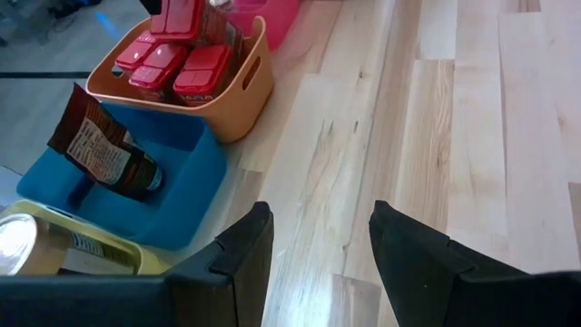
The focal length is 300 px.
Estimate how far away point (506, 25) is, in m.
0.34
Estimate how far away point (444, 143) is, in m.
0.28
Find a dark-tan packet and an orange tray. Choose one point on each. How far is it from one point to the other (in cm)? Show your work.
Dark-tan packet: at (93, 141), depth ~ 27.2 cm
Orange tray: at (231, 113), depth ~ 31.2 cm
Difference in the image plane ~ 12.5 cm
Depth difference = 31.2 - 27.2 = 4.0 cm
Straight-line distance = sqrt(difference in the image plane**2 + depth difference**2) = sqrt(12.5**2 + 4.0**2) = 13.1 cm
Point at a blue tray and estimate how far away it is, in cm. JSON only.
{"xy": [158, 222], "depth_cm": 24.7}
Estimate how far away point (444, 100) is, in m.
0.31
